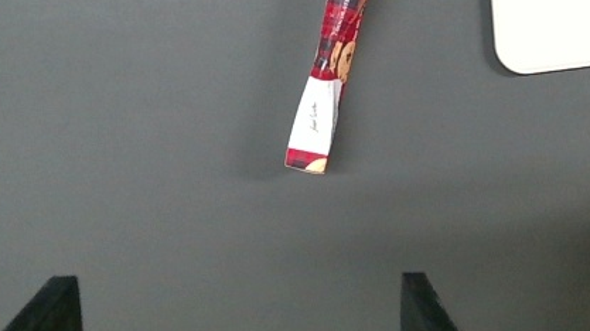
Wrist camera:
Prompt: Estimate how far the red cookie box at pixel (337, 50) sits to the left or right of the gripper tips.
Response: right by 71 mm

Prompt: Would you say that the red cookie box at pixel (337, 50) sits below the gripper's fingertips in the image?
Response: no

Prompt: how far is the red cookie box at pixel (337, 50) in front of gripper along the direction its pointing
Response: 367 mm

